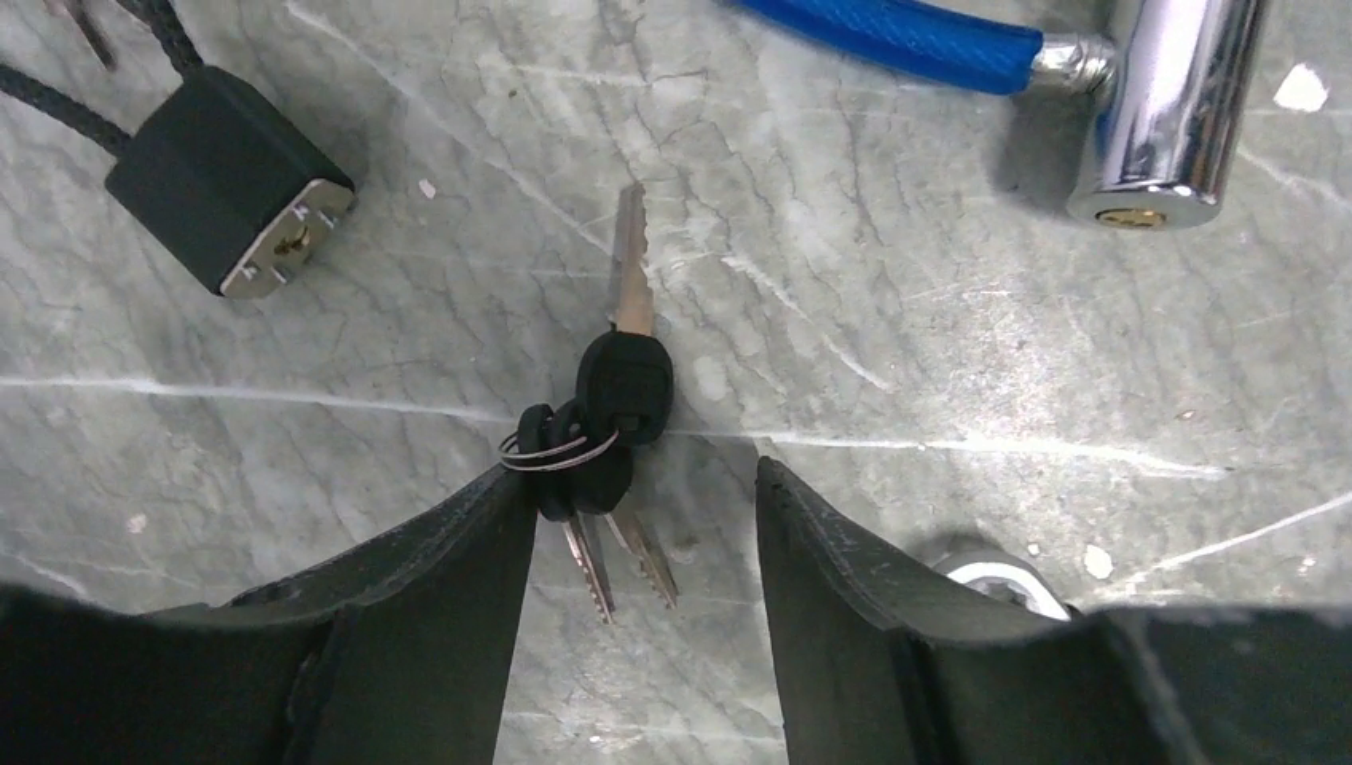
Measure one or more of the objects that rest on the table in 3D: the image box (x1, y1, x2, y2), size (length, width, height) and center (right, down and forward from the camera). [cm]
black padlock: [105, 65, 356, 298]; [3.5, 3.3, 2.1]; [-8.7, -4.0, 13.9] cm
black key: [576, 332, 674, 446]; [2.2, 1.9, 1.7]; [-1.0, 0.1, 14.6] cm

